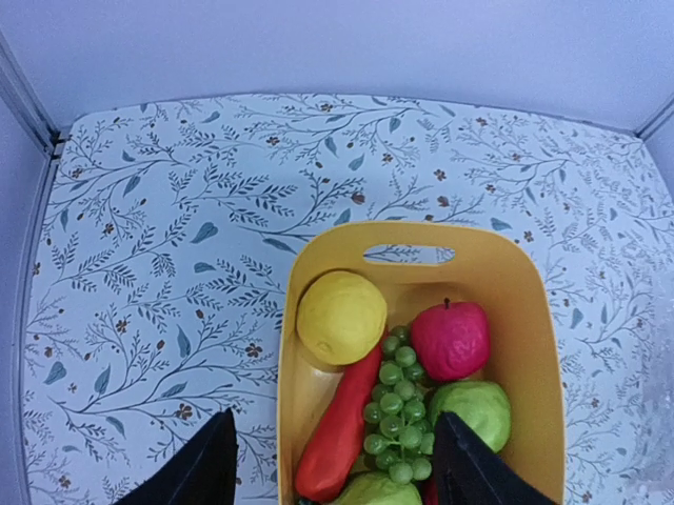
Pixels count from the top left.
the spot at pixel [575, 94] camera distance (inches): 20
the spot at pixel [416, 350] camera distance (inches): 12
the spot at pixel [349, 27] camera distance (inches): 15
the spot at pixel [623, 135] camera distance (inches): 23
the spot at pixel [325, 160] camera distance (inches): 17
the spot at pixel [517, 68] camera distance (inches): 18
